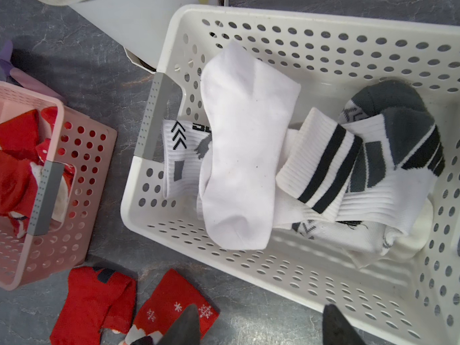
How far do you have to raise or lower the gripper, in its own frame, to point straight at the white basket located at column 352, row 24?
up by 0.119 metres

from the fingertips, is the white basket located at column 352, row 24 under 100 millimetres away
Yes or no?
no

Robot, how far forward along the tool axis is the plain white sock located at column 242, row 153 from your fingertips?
0.133 metres

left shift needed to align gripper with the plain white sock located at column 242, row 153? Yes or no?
yes

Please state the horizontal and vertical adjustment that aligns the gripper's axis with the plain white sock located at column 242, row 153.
left by 0.016 metres, up by 0.027 metres

